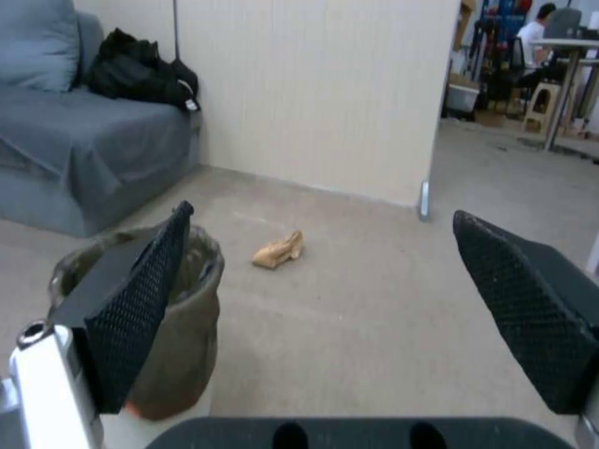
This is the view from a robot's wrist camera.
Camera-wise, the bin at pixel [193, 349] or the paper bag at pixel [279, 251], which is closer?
The bin.

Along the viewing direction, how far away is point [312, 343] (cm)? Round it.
Around 79 cm.

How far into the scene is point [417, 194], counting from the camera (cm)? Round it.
Around 155 cm.

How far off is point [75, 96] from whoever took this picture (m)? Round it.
Around 1.34 m.

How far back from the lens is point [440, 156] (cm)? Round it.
Around 243 cm.

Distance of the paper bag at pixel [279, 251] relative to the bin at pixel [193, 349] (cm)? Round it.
Around 58 cm.

